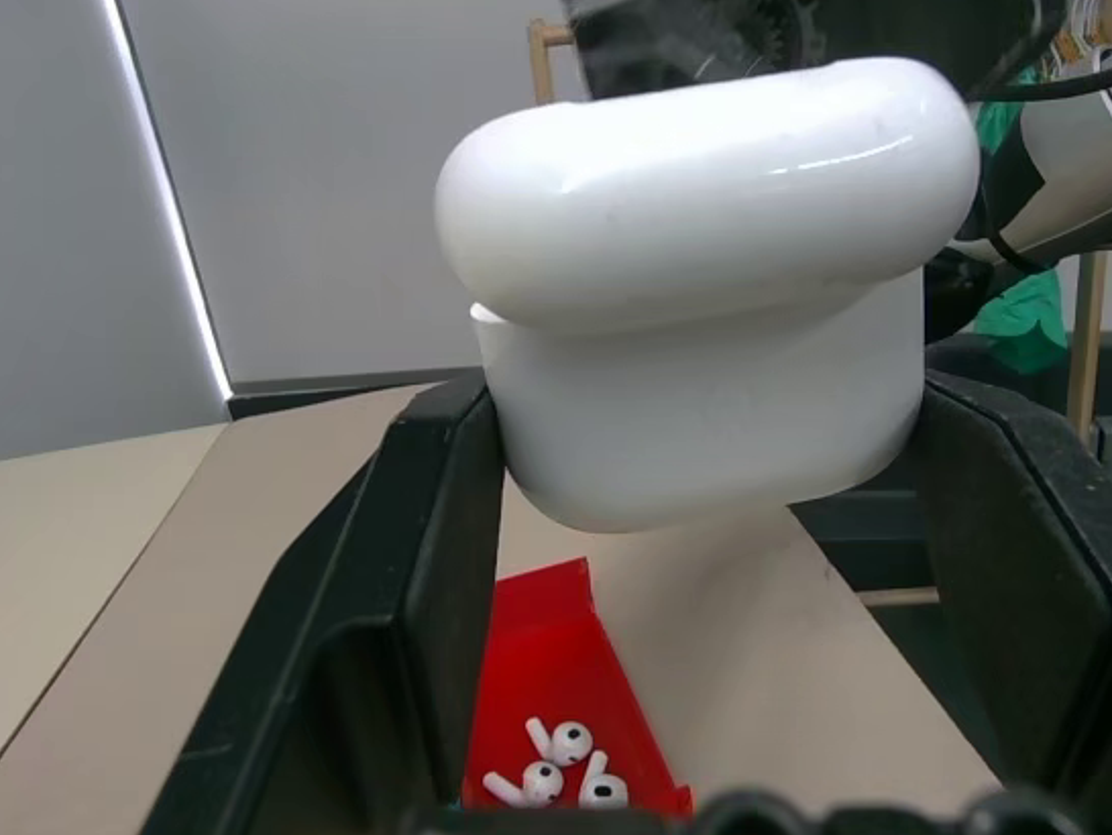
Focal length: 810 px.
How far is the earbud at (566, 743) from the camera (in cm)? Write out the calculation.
Actual size ≈ 2.3 cm
Endpoints: (532, 740), (591, 746)
Size in pixels = √((591 - 532)² + (746 - 740)²) = 59 px
Distance from the camera = focal length × actual size / size in pixels = 810 × 2.3 / 59 = 31.6 cm
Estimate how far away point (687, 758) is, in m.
0.293
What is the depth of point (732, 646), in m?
0.344
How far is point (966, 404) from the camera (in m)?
0.087
